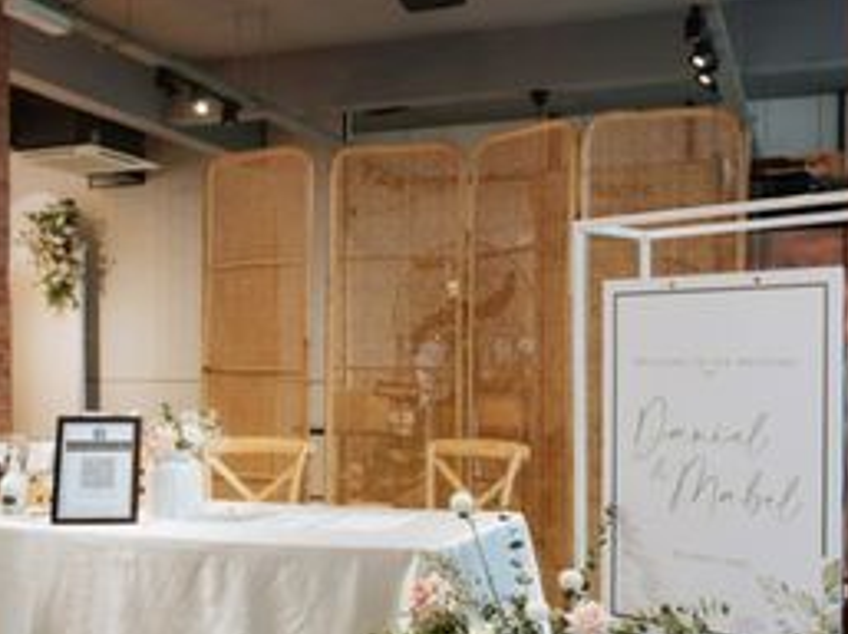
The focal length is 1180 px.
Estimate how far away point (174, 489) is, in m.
3.41
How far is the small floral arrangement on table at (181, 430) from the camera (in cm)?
345.2
